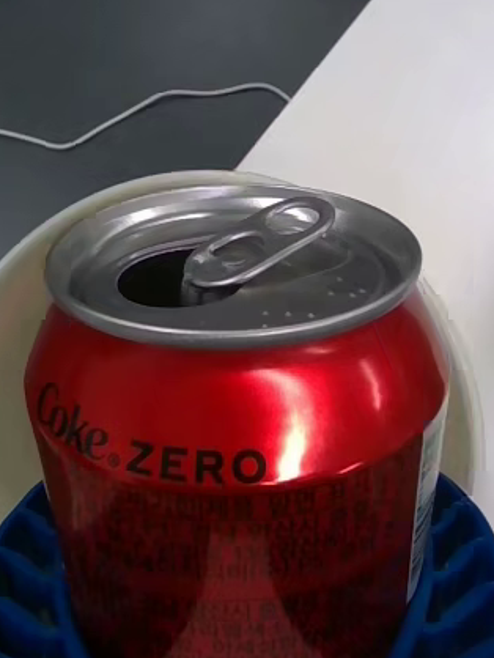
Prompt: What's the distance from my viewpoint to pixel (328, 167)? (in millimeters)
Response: 500 mm.

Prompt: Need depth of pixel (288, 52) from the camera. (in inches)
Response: 53.0 in.

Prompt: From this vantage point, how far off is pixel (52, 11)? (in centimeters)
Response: 131.1 cm.

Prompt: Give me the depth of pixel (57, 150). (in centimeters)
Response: 127.4 cm.

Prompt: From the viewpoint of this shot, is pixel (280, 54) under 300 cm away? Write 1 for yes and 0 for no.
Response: 1

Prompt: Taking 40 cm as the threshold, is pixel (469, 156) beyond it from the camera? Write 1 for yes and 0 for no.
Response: 1

